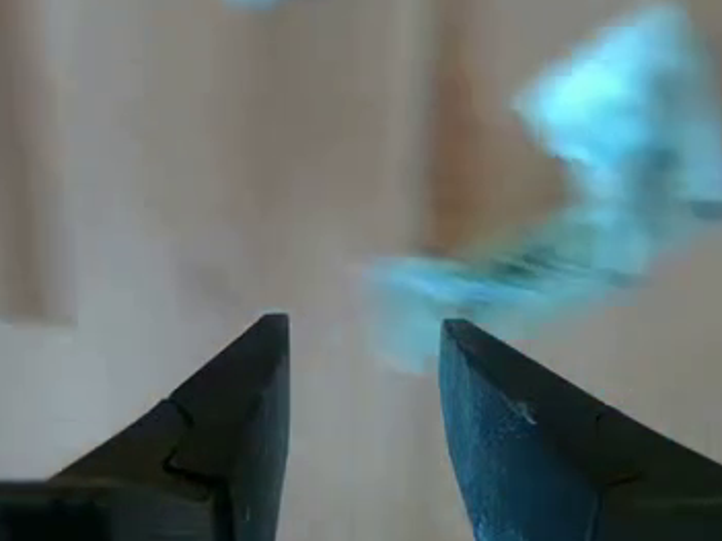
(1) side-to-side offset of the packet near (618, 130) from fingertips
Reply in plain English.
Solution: Probably 6.2 cm right.
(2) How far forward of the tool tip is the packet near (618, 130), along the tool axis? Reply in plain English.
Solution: Roughly 6.0 cm ahead of the tips.
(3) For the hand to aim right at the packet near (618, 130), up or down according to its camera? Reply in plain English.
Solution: Up, in the image.
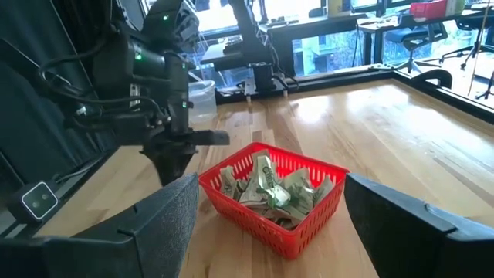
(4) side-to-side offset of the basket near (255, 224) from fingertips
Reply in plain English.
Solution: Probably 0.7 cm left.
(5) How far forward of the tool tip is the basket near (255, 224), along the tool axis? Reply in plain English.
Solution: Roughly 11.9 cm ahead of the tips.
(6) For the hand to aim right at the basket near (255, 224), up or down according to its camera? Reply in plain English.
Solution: Down, in the image.
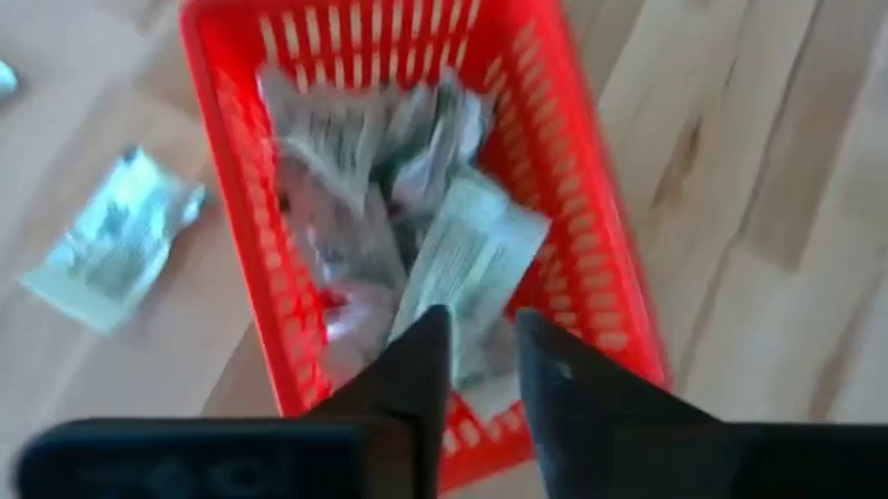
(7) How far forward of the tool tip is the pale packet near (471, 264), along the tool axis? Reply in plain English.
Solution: Roughly 4.3 cm ahead of the tips.
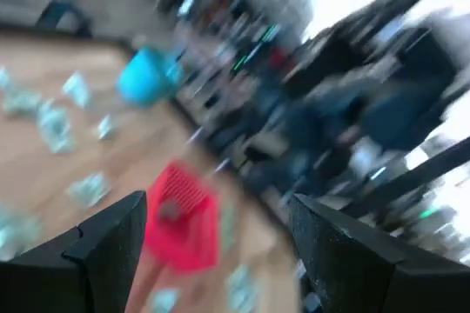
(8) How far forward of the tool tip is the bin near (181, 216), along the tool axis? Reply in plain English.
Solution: Roughly 30.7 cm ahead of the tips.
